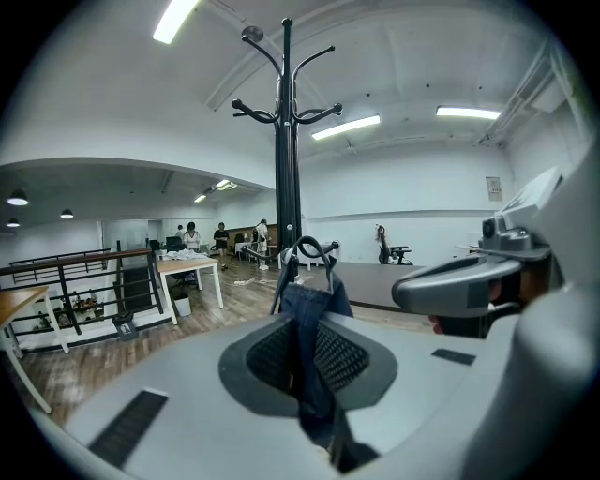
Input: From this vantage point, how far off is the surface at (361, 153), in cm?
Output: It's 281.8 centimetres away.
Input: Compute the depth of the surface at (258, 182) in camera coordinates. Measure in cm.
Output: Estimated at 258.9 centimetres.
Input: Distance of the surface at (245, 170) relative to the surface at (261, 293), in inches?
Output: The distance is about 89.7 inches.
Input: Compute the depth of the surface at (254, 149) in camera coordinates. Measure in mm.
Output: Looks like 2419 millimetres.
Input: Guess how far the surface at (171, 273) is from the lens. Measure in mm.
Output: The depth is 1319 millimetres.
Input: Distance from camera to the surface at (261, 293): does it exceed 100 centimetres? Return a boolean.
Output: true
